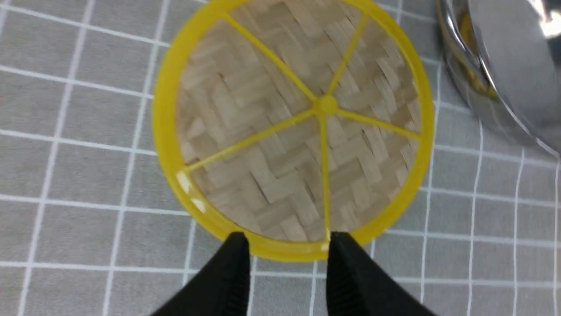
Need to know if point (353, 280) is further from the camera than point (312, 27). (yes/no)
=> No.
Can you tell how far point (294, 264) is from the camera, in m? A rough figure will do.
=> Approx. 0.29 metres.
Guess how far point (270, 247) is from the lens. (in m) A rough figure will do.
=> Approx. 0.27 metres.
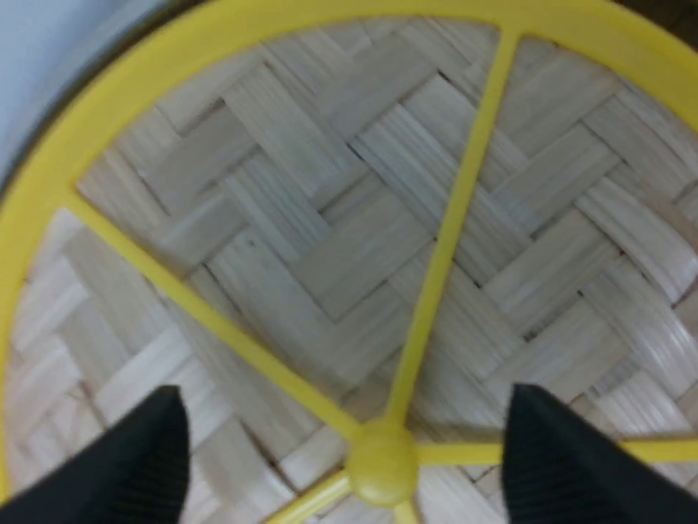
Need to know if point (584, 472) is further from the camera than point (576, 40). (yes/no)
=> No.
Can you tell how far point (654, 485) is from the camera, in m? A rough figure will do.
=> Approx. 0.08 metres.
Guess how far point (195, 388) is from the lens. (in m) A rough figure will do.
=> Approx. 0.14 metres.
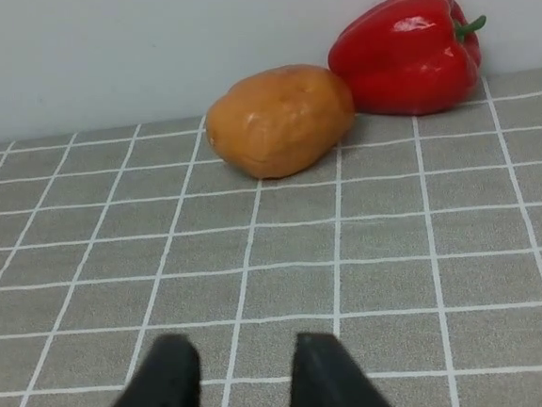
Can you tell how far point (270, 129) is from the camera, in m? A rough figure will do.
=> Approx. 0.48 metres.
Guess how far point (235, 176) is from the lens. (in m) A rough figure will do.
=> Approx. 0.52 metres.
